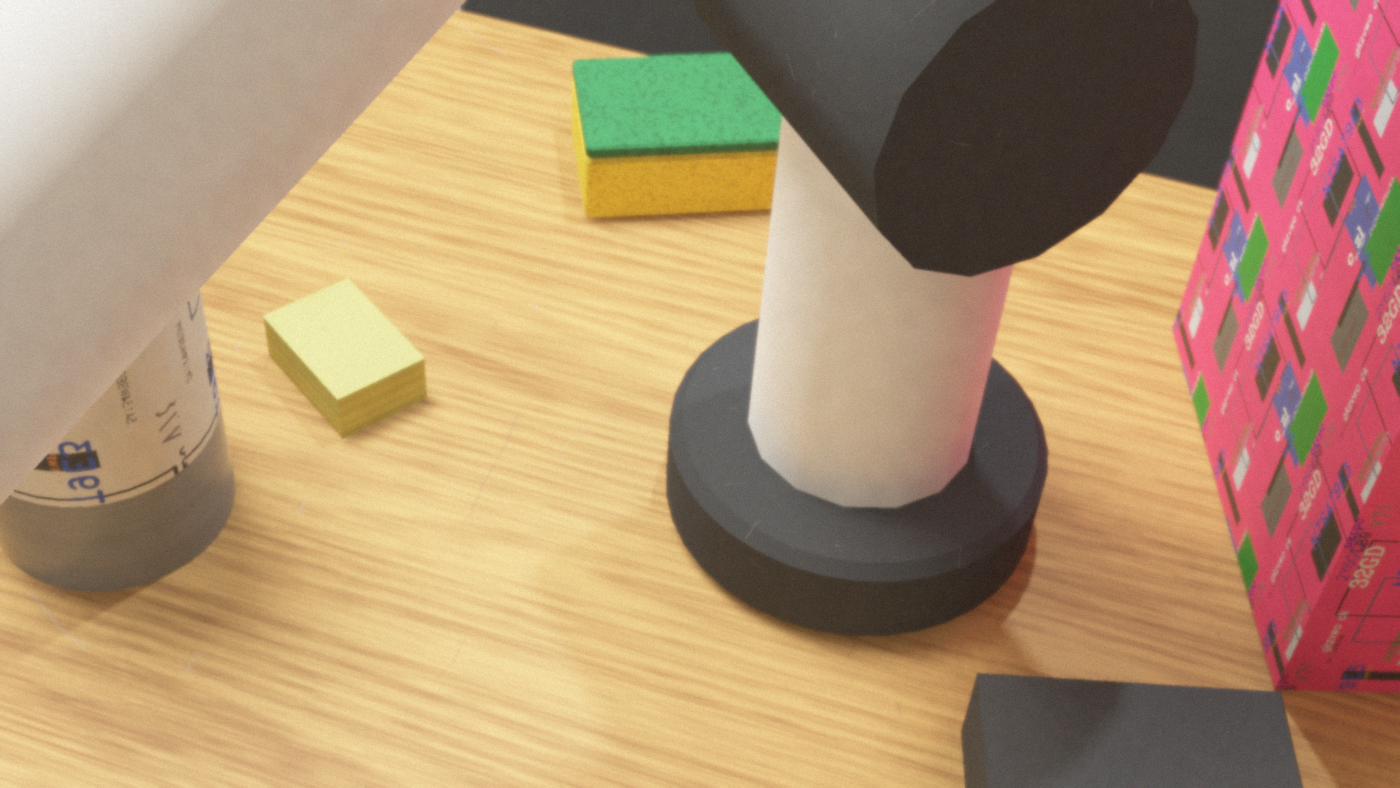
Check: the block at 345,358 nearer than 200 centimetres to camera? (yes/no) Yes
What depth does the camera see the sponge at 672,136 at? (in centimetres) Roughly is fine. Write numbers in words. Sixty-nine centimetres
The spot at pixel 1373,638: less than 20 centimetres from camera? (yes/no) No
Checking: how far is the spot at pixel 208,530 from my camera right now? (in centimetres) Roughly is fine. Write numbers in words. Fifty-eight centimetres
